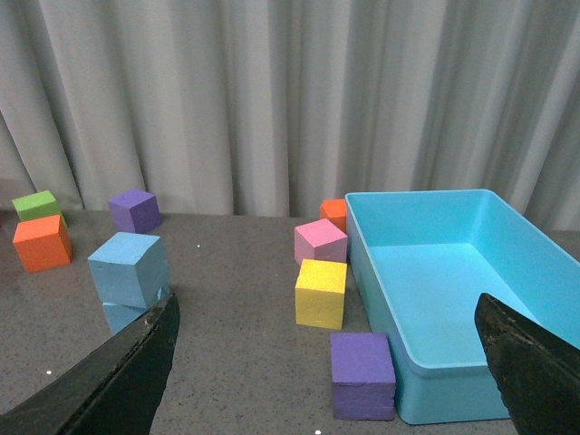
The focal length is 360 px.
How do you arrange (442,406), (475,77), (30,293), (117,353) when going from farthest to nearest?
(475,77), (30,293), (442,406), (117,353)

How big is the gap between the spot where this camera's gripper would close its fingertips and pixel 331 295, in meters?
0.341

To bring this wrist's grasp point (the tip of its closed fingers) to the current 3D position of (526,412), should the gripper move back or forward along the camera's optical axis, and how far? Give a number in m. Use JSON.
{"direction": "back", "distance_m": 0.020}

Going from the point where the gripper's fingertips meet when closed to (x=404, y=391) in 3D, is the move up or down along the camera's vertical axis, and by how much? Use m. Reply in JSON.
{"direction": "down", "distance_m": 0.136}

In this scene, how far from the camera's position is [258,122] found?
62.8cm

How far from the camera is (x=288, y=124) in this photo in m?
0.655

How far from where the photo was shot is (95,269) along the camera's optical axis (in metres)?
0.402

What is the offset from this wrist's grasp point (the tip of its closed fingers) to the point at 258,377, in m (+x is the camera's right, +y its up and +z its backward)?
(-0.043, -0.151, -0.300)

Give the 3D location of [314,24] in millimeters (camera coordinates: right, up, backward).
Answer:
(39, 320, -578)

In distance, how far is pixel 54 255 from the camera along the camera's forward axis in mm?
571

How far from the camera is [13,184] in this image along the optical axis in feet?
2.333

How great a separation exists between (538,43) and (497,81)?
0.301ft

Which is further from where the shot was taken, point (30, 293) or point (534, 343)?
point (30, 293)

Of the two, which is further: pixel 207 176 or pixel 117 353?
pixel 207 176

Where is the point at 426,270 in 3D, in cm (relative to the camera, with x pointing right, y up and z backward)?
(21.1, -7.6, -56.1)

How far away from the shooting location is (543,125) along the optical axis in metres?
0.604

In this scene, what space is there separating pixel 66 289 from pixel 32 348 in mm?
109

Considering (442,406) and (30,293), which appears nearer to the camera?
(442,406)

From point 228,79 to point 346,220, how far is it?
0.320 meters

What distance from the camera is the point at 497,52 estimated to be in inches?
21.87

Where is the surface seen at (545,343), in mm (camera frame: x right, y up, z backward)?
(54, -26, -76)

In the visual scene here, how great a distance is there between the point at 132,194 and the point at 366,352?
51.3 cm

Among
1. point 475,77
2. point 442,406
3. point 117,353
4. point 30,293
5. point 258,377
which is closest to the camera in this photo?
point 117,353

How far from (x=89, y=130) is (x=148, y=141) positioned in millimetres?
99

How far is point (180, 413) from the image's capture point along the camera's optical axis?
1.199 ft

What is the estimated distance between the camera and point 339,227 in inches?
23.46

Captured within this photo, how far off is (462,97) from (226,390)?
600 millimetres
